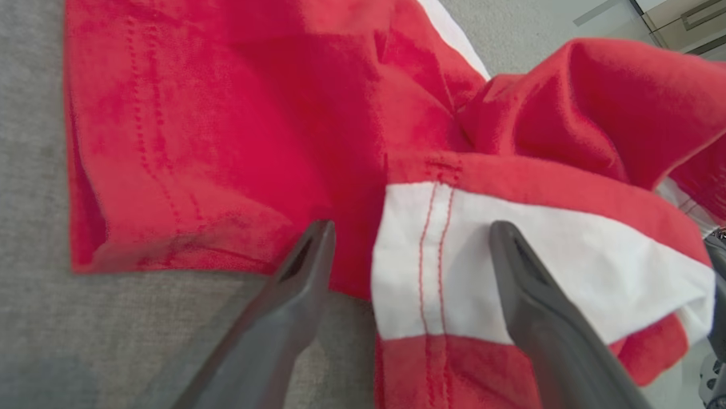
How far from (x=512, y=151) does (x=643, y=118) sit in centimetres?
4.2

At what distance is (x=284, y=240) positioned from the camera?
0.105m

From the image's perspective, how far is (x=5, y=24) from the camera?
0.280 feet

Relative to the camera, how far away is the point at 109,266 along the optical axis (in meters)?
0.088

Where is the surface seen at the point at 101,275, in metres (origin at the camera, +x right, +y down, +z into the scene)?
(-0.057, 0.016, 0.089)

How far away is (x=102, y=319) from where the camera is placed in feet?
0.289

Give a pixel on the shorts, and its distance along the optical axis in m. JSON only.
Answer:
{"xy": [271, 105], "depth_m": 0.112}

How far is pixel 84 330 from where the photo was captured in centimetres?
8.6

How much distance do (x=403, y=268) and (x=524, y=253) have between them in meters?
0.028

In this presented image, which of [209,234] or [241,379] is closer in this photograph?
[241,379]

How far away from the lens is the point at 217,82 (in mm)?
109

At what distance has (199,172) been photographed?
0.099 metres

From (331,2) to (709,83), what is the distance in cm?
11.2

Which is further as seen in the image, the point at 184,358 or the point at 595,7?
the point at 595,7

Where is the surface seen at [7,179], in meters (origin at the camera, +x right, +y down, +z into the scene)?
(-0.071, -0.005, 0.082)

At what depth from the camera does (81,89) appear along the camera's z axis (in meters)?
0.089

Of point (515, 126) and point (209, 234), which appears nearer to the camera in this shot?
point (209, 234)
